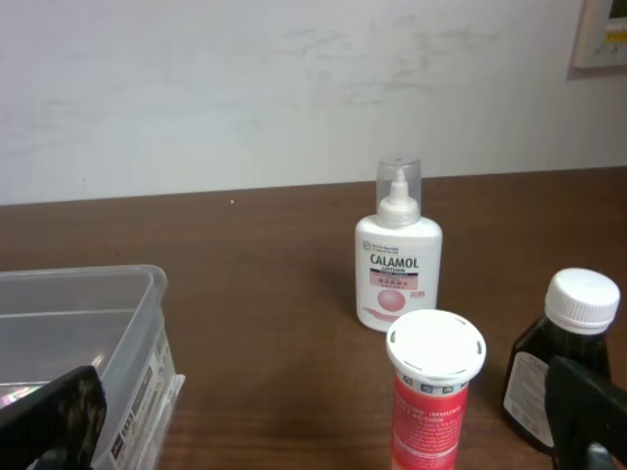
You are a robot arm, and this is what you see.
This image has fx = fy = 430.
Query: Turned a quarter turn counterclockwise, would the white bottle at column 396, row 235 sit above the dark bottle at column 564, row 334 in the picture?
Result: no
Query: Mirror the photo across its vertical centre line. From the dark bottle at column 564, row 334, which way is the white bottle at column 396, row 235 now, left or right?
Result: right
